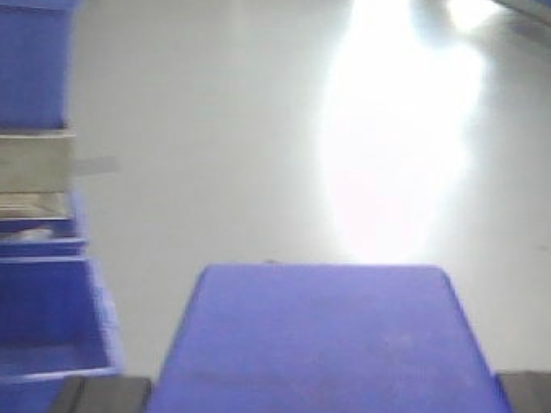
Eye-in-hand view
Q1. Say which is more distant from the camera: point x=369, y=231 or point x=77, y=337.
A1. point x=369, y=231

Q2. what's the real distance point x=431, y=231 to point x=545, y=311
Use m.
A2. roughly 0.48 metres

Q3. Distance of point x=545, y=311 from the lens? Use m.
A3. roughly 2.05 metres

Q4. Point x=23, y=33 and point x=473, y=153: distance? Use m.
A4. roughly 2.29 metres

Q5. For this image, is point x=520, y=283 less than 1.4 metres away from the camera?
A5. no

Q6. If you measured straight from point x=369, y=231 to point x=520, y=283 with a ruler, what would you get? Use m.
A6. roughly 0.51 metres

